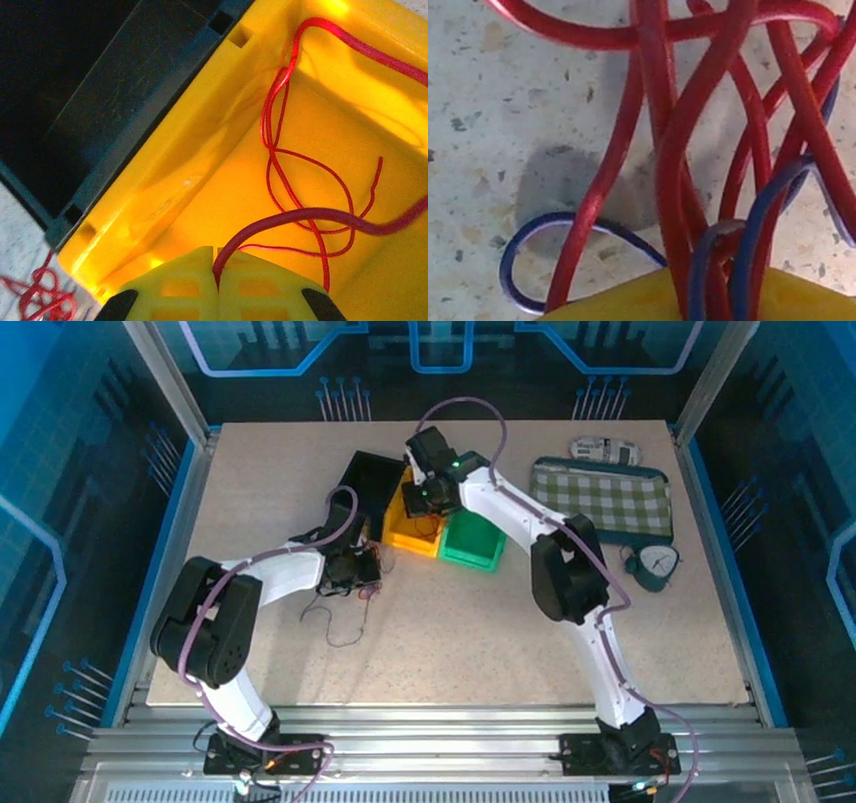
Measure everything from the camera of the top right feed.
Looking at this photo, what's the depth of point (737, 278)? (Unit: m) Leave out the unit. 0.072
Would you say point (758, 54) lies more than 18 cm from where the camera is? no
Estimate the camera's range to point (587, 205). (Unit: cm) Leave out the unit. 9.5
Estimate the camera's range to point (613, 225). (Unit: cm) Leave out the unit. 10.3
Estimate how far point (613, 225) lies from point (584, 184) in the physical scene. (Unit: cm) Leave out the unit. 0.9
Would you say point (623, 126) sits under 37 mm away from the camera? no
